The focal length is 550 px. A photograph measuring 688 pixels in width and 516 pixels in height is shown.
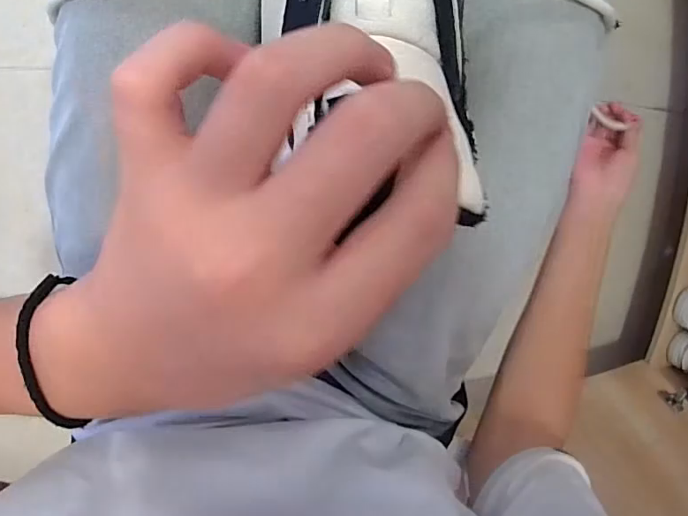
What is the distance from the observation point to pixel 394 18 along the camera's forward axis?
6.62 inches

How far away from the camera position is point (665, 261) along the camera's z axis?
0.910 m

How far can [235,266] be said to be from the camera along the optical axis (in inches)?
4.75

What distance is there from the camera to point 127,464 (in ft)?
0.958

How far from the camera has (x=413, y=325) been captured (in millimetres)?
331

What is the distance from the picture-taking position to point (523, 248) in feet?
0.997

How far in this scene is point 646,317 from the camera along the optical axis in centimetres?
93.1

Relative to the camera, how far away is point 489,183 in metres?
0.259

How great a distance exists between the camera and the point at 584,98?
24.8 centimetres
